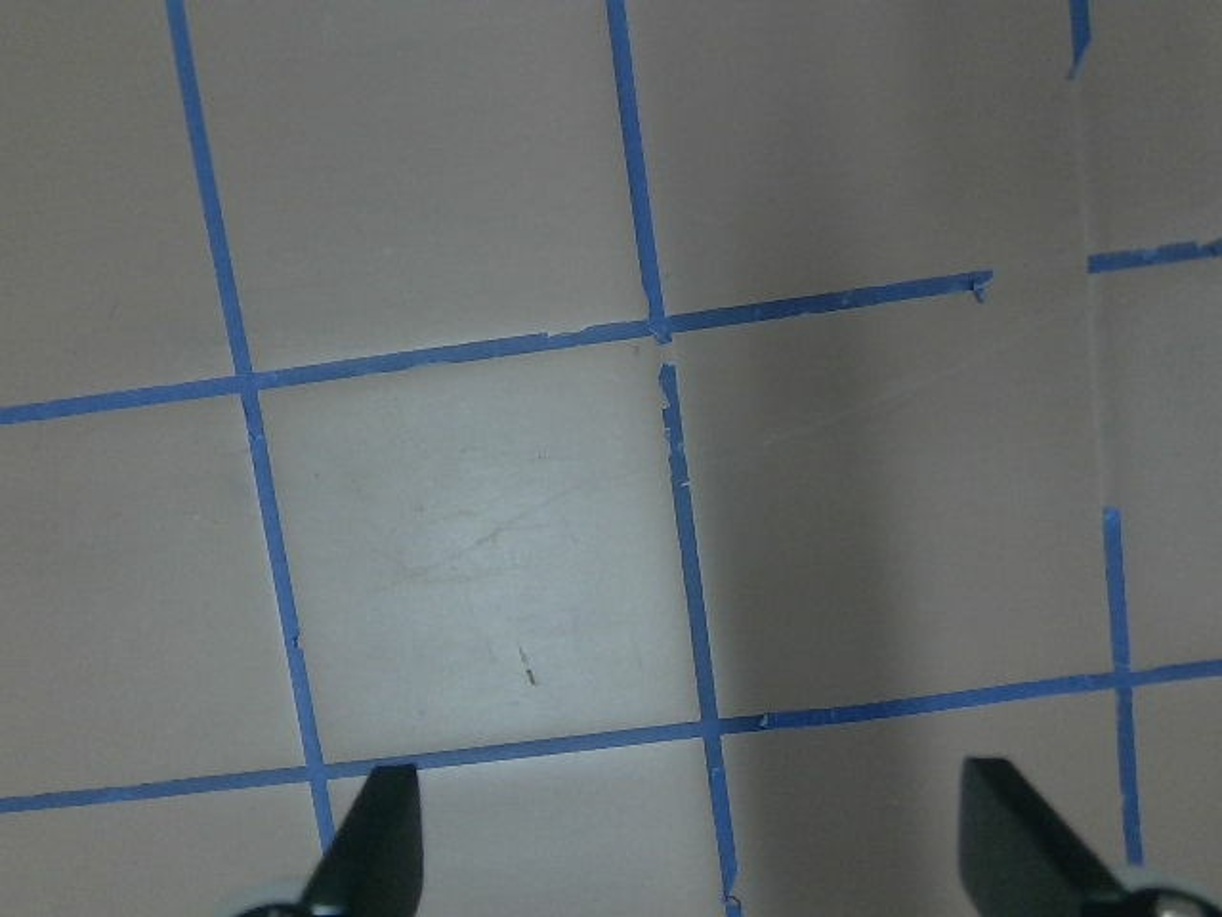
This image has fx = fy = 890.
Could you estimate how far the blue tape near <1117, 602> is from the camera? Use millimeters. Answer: approximately 505 millimeters
